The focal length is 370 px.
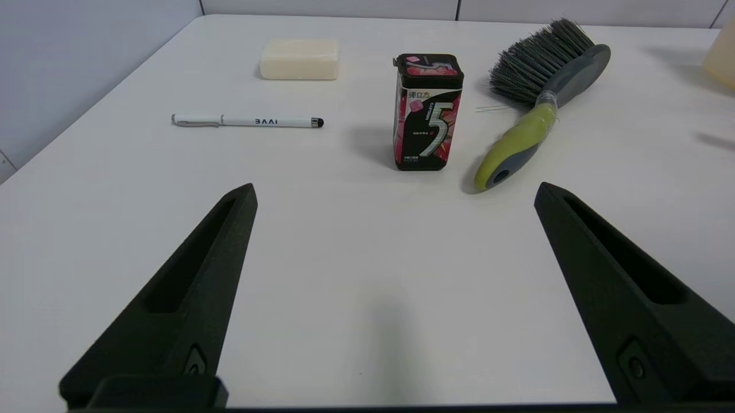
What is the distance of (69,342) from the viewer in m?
0.18

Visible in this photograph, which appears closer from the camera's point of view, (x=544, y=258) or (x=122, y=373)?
(x=122, y=373)

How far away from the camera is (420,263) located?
0.747 ft

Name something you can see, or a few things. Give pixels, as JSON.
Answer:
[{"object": "brush", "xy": [533, 108]}]

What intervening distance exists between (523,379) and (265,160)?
238 mm

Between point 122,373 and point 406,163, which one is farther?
point 406,163

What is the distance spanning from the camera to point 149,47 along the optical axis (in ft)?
1.52

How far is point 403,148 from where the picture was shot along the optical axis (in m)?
0.28

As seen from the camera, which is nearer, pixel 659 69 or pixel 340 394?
pixel 340 394

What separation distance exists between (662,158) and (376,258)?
275 mm

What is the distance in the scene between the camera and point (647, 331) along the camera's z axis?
7.3cm

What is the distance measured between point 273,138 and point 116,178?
125mm

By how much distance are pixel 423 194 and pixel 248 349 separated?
0.16 metres

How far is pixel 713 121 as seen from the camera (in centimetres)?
37.1

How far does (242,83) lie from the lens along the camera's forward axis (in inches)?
16.16

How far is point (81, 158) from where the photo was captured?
30.1cm

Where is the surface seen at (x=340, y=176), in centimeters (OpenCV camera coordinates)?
(-2.6, -2.8, 29.1)

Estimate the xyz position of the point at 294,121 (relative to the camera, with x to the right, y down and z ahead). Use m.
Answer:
(-0.072, -0.083, 0.342)
